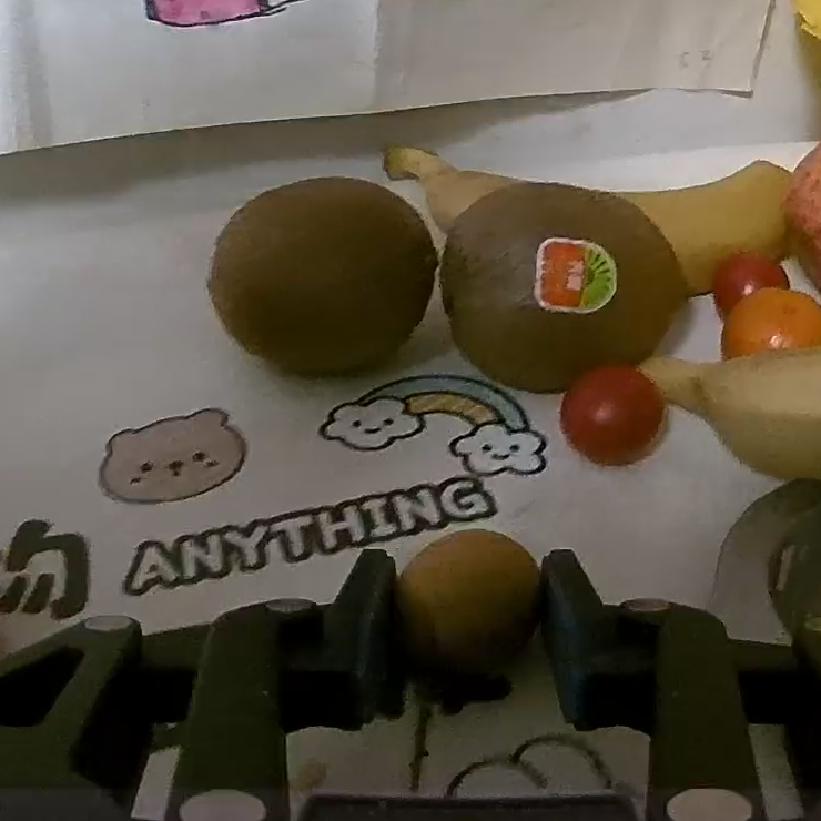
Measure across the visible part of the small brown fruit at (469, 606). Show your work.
Physical size ≈ 2.4 cm
Edges: (469, 530), (469, 675)
Apparent size = 675 - 530 = 145 px
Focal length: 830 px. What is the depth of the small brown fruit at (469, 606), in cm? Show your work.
Distance from the camera = focal length * physical size / apparent size = 830 * 2.4 / 145 = 13.7 cm
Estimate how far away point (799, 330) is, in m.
0.21
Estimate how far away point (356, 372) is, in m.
0.23
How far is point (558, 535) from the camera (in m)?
0.19
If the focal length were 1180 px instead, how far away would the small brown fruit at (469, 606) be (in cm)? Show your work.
Distance from the camera = focal length * physical size / apparent size = 1180 * 2.4 / 145 = 19.5 cm
